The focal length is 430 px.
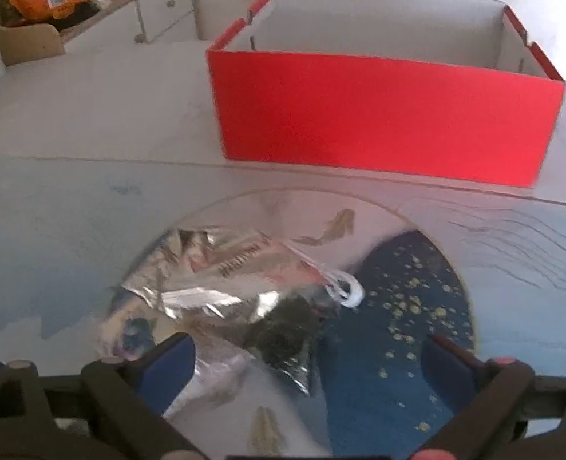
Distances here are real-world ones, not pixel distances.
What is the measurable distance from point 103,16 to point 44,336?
2.562ft

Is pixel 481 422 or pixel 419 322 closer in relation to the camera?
pixel 481 422

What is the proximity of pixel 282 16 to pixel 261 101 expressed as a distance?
8.09 inches

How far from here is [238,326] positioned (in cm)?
20.2

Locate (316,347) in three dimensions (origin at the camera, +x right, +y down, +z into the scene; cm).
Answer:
(2.0, 7.0, 24.6)

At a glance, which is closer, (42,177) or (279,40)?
(42,177)

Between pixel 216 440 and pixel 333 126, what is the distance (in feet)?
0.803

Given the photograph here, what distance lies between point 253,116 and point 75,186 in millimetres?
193

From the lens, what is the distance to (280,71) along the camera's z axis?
303 mm

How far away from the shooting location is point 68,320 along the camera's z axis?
0.272 meters

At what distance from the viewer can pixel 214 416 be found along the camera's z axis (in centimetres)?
21.9

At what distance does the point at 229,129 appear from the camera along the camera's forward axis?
356 millimetres

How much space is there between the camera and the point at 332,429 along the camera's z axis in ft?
0.684

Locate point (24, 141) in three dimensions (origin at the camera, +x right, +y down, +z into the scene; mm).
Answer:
(-336, -114, 463)

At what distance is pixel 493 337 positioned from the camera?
23.5 cm

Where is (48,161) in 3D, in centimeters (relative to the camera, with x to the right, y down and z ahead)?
(-26.8, -7.8, 42.3)

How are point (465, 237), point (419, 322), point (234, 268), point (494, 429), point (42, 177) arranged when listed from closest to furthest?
point (494, 429) < point (234, 268) < point (419, 322) < point (465, 237) < point (42, 177)

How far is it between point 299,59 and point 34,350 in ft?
0.930

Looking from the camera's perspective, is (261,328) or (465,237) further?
(465,237)

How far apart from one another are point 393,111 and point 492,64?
23.9 cm

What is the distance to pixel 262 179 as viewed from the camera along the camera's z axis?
0.361m

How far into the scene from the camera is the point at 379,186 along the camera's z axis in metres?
0.342

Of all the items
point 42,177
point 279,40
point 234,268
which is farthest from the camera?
point 279,40
